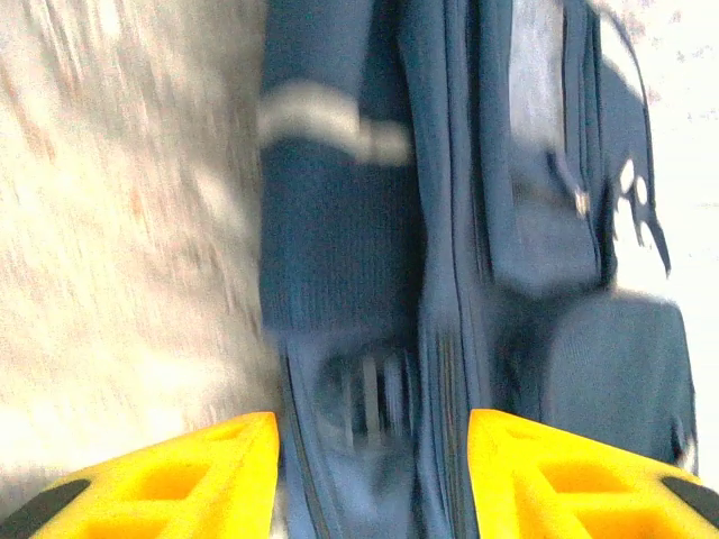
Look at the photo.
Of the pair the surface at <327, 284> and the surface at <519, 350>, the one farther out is the surface at <519, 350>.
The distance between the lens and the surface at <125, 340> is 16.1 cm.
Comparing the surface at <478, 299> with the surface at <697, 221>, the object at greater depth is the surface at <697, 221>.
